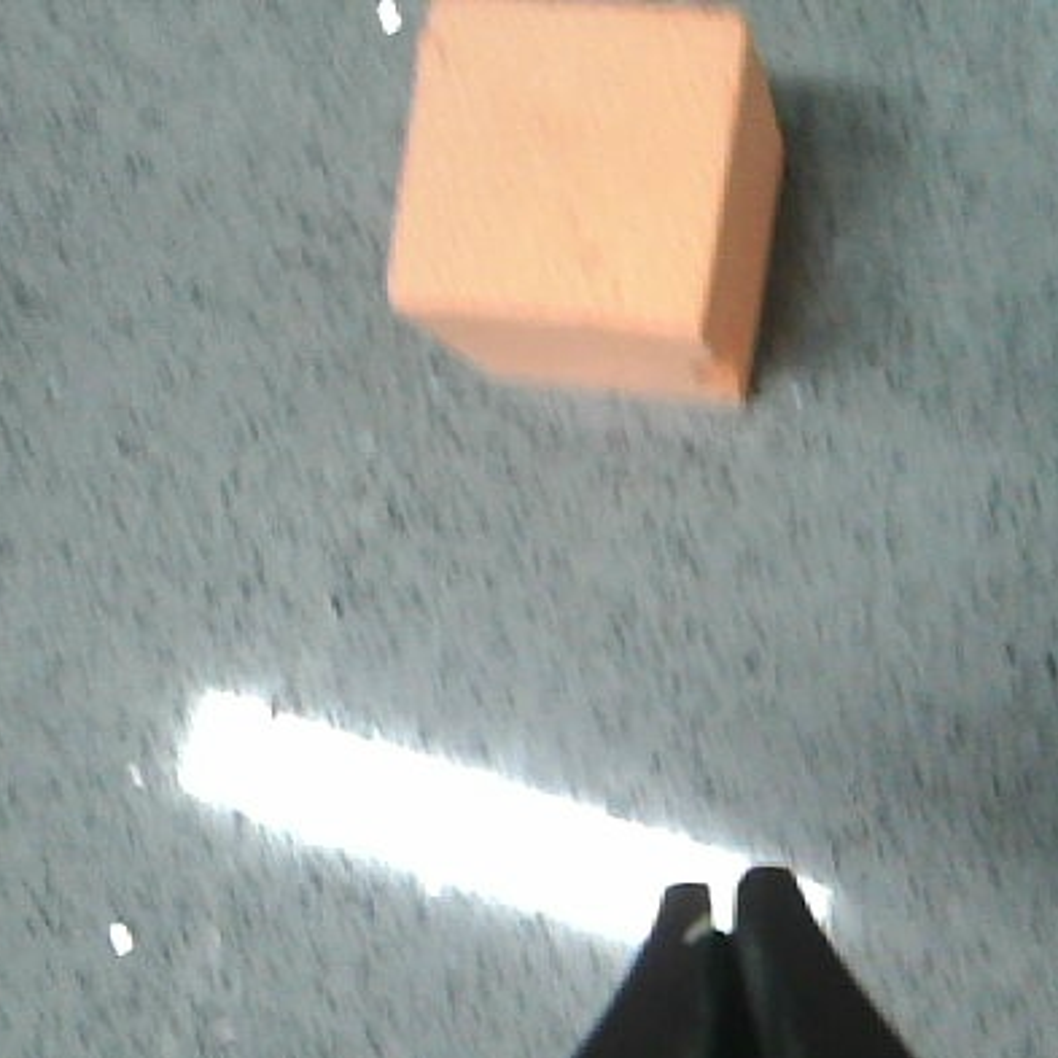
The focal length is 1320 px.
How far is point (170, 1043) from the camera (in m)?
0.31
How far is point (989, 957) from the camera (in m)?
0.28
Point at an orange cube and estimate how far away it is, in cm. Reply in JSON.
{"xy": [590, 160], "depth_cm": 23.8}
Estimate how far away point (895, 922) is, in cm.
28.3
